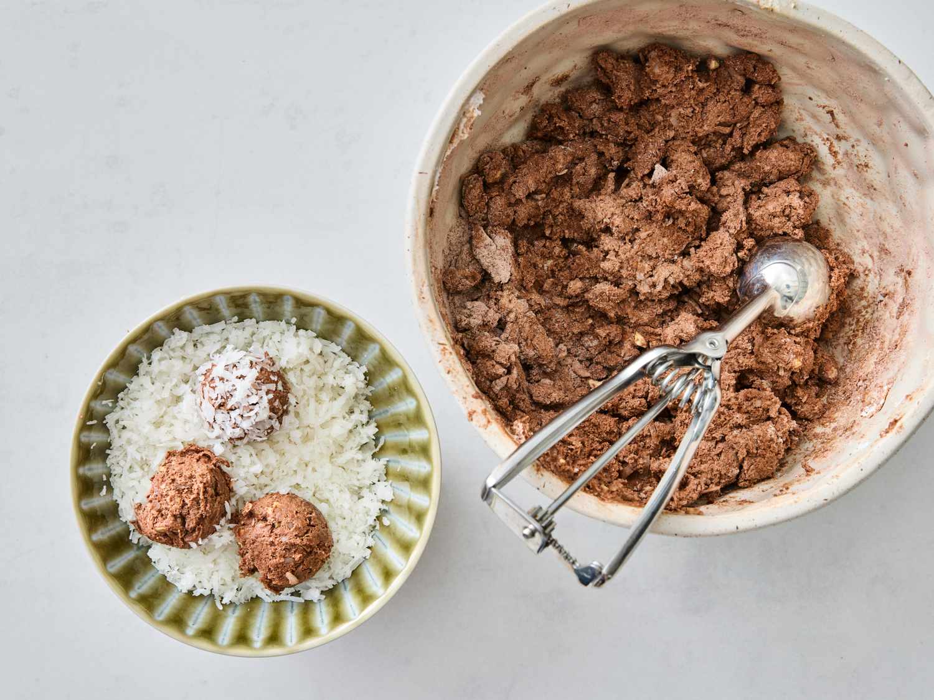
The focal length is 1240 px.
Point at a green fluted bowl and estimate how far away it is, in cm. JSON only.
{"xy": [259, 614], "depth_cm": 56.0}
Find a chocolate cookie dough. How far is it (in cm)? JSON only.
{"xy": [641, 264], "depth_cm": 55.4}
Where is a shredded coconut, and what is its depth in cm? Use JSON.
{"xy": [256, 468], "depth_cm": 54.8}
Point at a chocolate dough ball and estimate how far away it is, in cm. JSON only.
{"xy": [185, 498], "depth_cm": 52.6}
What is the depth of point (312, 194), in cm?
59.2
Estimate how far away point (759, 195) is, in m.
0.558
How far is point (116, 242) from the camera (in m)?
0.595
